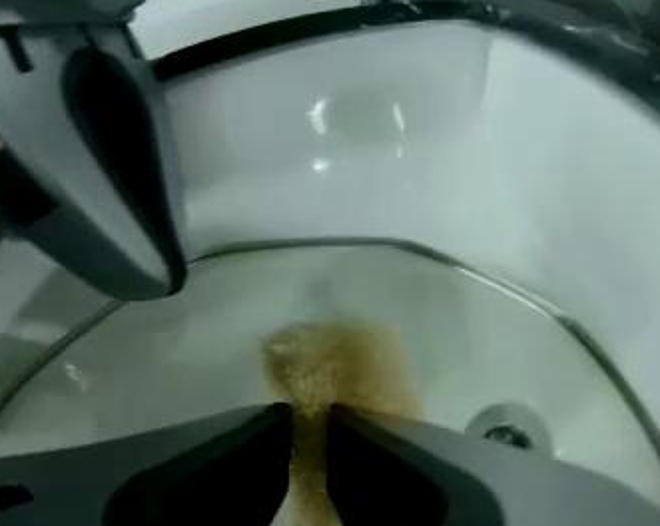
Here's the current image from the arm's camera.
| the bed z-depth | Not found. |
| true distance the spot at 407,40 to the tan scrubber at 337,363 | 193 millimeters. |
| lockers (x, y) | Lockers not found. |
